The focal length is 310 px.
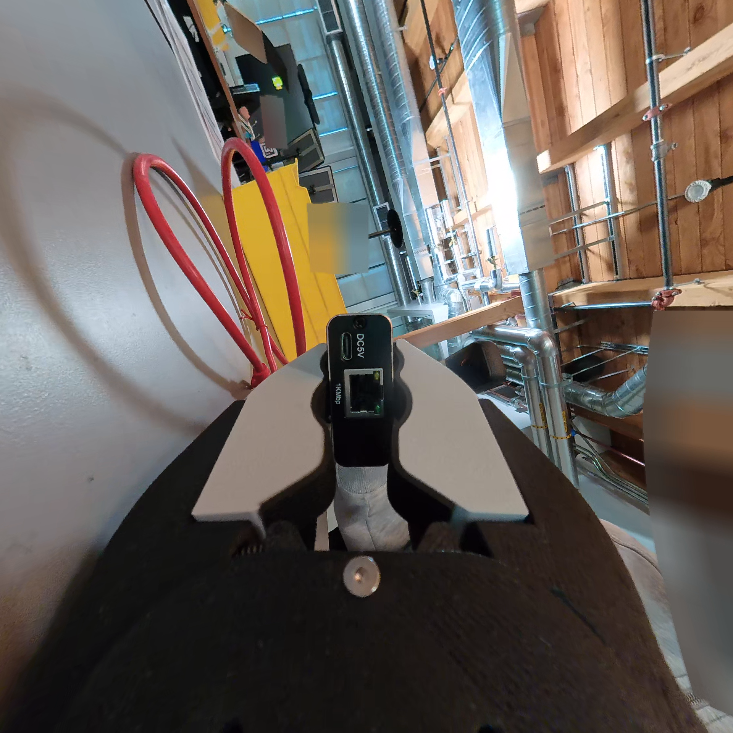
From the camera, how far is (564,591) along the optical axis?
0.051 m

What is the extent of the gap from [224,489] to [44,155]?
0.385ft

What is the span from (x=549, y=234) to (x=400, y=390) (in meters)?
3.172

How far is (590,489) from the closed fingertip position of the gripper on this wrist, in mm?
3804

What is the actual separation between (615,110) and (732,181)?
2.692 ft

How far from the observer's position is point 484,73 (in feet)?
7.685

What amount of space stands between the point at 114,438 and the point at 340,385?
0.212 ft

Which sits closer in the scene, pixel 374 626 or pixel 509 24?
pixel 374 626

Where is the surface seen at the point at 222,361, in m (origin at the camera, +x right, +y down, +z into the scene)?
(-0.086, -0.003, 0.183)

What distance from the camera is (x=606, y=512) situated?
2.719 meters

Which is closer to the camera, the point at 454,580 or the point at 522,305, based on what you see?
the point at 454,580

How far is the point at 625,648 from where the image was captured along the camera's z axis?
0.045 m

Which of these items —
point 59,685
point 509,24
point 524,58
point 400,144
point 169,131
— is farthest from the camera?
point 400,144

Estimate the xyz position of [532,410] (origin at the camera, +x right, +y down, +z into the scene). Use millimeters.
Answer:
(1617, 425, 2990)

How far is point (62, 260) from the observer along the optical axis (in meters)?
0.087

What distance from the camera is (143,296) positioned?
0.402 feet

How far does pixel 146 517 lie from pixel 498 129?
321.9 cm

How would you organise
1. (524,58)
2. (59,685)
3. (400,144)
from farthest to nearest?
(400,144), (524,58), (59,685)

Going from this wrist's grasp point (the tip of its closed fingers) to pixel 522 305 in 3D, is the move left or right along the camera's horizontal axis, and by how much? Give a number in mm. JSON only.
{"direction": "right", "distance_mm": 1653}

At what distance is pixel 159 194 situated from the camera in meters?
0.178

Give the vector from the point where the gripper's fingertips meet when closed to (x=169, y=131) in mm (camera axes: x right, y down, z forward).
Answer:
(-158, -181, 104)

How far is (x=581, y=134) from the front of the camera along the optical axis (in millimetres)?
2294

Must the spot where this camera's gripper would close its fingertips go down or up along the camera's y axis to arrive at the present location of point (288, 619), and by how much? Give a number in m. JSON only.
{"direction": "down", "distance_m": 0.047}

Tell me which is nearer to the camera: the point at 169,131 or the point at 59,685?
the point at 59,685

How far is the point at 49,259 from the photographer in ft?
0.270

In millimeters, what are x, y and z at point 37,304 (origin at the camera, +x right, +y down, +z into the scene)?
(-79, -15, 74)

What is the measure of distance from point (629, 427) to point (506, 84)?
2.938 meters
